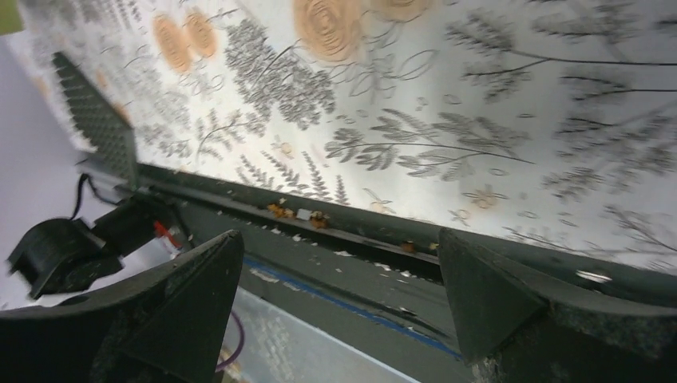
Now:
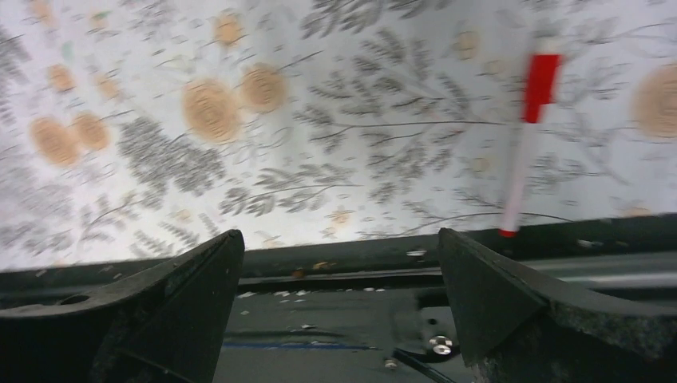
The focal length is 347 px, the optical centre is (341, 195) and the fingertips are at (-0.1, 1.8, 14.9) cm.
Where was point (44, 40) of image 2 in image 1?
out of view
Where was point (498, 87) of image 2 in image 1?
out of view
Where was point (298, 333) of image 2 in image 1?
[394, 312]
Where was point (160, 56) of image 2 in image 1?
out of view
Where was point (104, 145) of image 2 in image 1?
[212, 52]
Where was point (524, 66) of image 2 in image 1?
out of view
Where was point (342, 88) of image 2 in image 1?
out of view
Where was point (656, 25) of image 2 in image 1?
out of view
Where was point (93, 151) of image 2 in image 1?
[203, 58]
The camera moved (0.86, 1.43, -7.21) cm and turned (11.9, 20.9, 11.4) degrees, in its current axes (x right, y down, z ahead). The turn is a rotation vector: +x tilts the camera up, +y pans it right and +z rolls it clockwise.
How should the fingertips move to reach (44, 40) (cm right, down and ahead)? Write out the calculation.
Match in image 1: out of view, so can't triangulate
Depth by eye ≈ 23.1 cm
Right of the camera ≈ -20.1 cm
Down from the camera ≈ -10.5 cm
From the fingertips = (right, down, depth) − fingertips = (-20.1, -10.5, 23.1) − (-0.1, 1.8, 14.9) = (-20.0, -12.3, 8.2) cm
If I closed now, would that point be between the fingertips? no
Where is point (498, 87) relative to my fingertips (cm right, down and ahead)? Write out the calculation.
Match in image 1: out of view, so can't triangulate
Depth by eye ≈ 18.3 cm
Right of the camera ≈ 8.4 cm
Down from the camera ≈ -5.8 cm
From the fingertips = (right, down, depth) − fingertips = (8.4, -5.8, 18.3) − (-0.1, 1.8, 14.9) = (8.5, -7.6, 3.4) cm
If I closed now, would that point be between the fingertips? no
